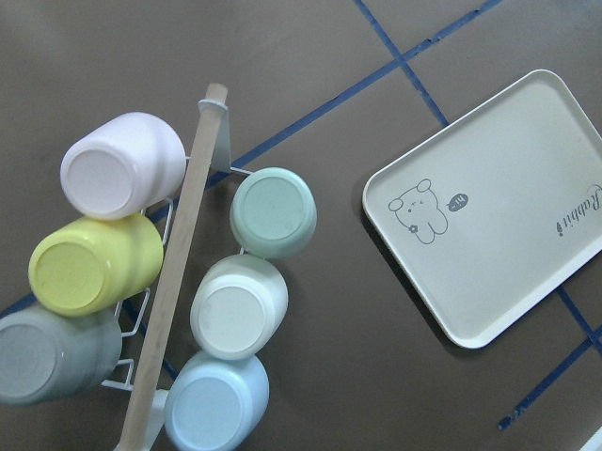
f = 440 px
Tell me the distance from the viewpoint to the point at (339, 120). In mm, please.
492 millimeters from the camera.

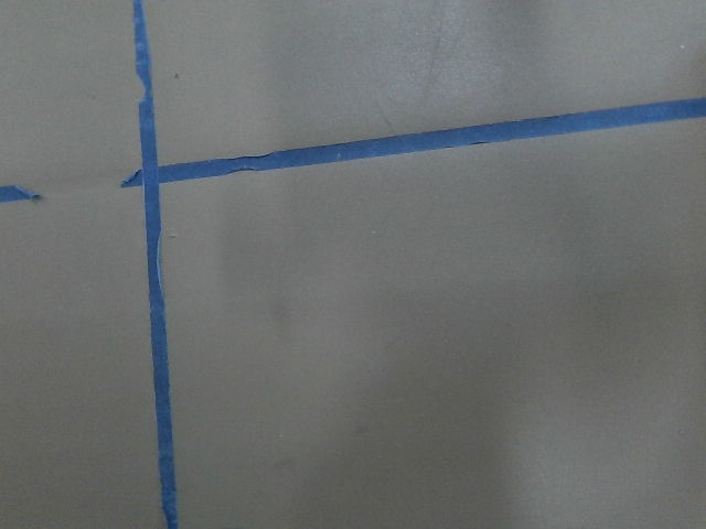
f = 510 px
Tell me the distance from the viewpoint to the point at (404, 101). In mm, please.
283 millimeters from the camera.

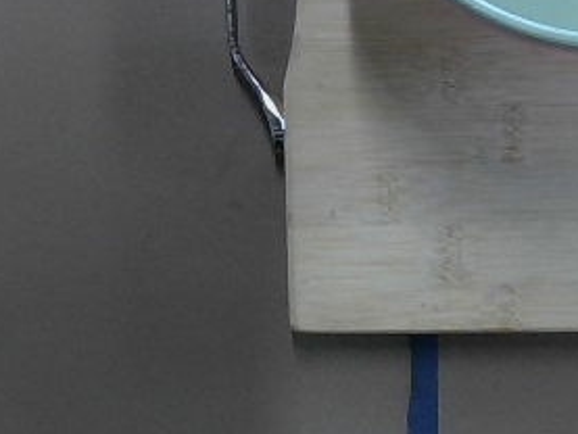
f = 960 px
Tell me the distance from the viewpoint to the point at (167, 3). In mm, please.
323 millimeters from the camera.

